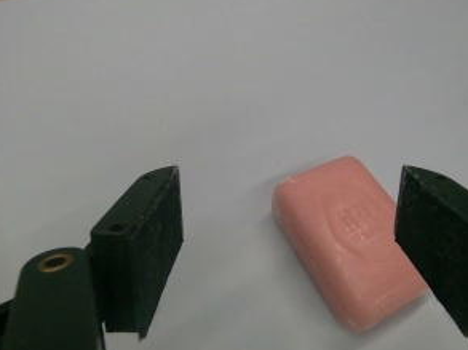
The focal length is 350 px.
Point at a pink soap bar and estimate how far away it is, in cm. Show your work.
Location: (333, 205)
Endpoints: (309, 169), (395, 310)
Apparent size = √((395 - 309)² + (310 - 169)²) = 165 px
True size ≈ 7.5 cm
Depth = focal length × true size / apparent size = 350 × 7.5 / 165 = 15.9 cm
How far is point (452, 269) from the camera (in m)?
0.077
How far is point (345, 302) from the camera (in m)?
0.145
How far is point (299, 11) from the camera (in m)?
0.328
